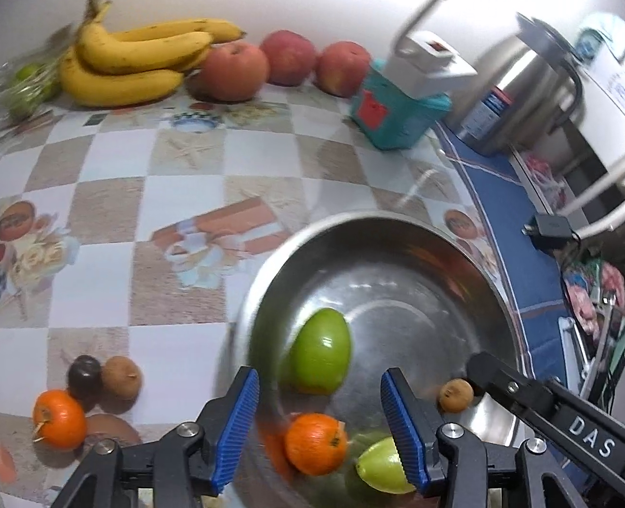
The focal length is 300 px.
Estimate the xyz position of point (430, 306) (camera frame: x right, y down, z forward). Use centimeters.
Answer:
(10.1, 4.3, 23.7)

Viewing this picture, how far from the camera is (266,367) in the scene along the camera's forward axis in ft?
0.542

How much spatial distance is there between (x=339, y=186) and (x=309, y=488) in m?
0.240

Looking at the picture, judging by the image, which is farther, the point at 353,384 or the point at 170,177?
the point at 170,177

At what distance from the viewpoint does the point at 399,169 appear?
1.027ft

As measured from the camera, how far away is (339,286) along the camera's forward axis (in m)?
0.218

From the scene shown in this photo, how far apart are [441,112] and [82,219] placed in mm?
358

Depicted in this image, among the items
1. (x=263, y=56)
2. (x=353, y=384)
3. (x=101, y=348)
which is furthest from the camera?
(x=263, y=56)

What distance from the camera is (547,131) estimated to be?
0.512 metres

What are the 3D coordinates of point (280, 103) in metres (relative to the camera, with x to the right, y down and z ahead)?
(-0.036, -0.176, 0.310)

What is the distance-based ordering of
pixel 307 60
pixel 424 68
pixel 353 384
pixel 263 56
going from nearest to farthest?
pixel 353 384
pixel 424 68
pixel 263 56
pixel 307 60

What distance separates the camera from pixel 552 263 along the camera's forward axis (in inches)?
14.34

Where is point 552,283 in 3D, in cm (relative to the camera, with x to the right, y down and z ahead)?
(36.4, 2.9, 33.9)

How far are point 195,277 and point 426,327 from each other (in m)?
0.183

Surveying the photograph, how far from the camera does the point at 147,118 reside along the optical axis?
243 mm

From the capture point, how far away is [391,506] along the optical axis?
0.139m

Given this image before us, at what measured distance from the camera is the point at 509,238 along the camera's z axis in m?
0.335

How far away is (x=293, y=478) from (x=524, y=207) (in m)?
0.506

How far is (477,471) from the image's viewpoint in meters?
0.049

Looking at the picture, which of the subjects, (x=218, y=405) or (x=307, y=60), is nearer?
(x=218, y=405)

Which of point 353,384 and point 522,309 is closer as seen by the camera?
point 353,384

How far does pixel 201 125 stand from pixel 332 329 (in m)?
0.227

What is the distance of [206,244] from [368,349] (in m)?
0.139
